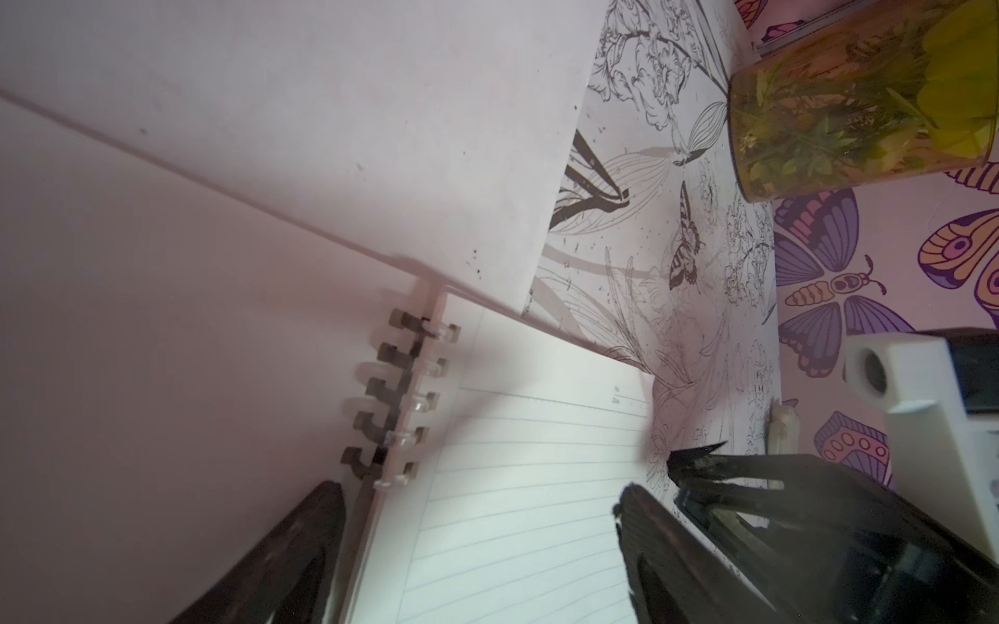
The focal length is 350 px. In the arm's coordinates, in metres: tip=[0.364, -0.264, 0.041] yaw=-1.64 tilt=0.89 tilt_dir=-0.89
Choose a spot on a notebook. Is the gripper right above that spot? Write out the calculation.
Notebook: pixel (490, 540)
Going straight down, the gripper lands at: (435, 479)
Gap right in the picture ≈ 0.027 m
Gap up in the picture ≈ -0.028 m
Picture right, in the arm's axes = (cos(yaw), sin(yaw)) = (cos(-1.64), sin(-1.64)) = (-0.069, -0.998)
Picture up, in the arm's axes = (-sin(yaw), cos(yaw)) = (0.998, -0.069)
Move = gap right × picture right + gap up × picture up = 0.027 × (-0.069, -0.998) + (-0.028) × (0.998, -0.069) = (-0.030, -0.025) m
Target = tip + move = (0.364, -0.264) + (-0.030, -0.025) = (0.334, -0.289) m
Length of the move = √((-0.030)² + (-0.025)²) = 0.039 m
Lined up (within 0.02 m)? 0.039 ≥ 0.02, so no
